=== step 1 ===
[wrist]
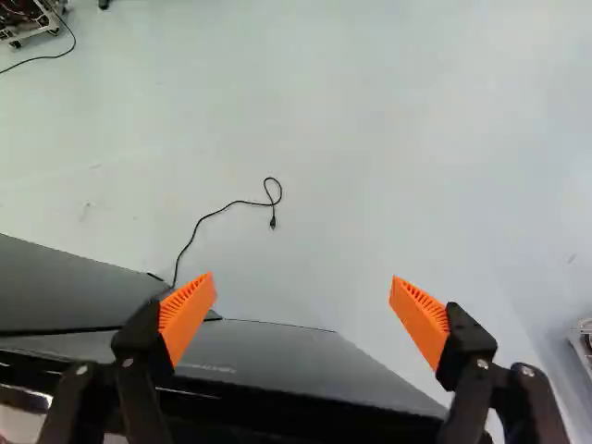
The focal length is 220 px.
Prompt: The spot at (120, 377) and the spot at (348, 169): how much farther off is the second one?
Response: 43.8 inches more distance.

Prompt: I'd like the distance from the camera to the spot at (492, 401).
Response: The camera is 4.0 inches from the spot at (492, 401).

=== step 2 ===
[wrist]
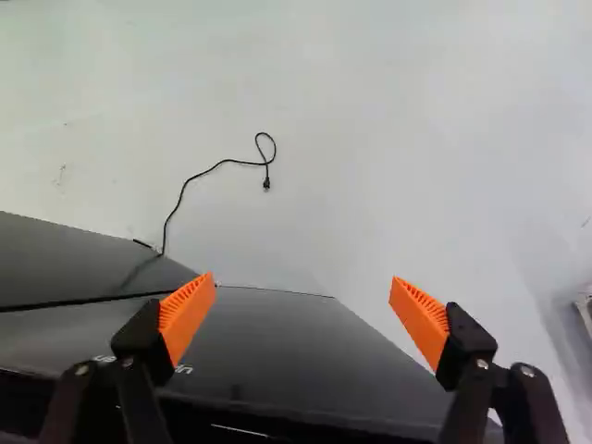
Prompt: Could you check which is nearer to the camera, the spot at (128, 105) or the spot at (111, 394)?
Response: The spot at (111, 394) is the nearer one.

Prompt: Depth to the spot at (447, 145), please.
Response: Looks like 41.2 inches.

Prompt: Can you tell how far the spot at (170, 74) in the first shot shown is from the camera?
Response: Its depth is about 57.7 inches.

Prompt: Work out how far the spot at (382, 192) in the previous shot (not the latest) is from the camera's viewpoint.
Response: Close to 45.7 inches.

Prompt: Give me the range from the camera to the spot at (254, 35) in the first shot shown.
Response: Estimated at 63.8 inches.

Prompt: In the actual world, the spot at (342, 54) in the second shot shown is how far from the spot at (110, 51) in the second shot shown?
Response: Roughly 49.1 inches in a straight line.

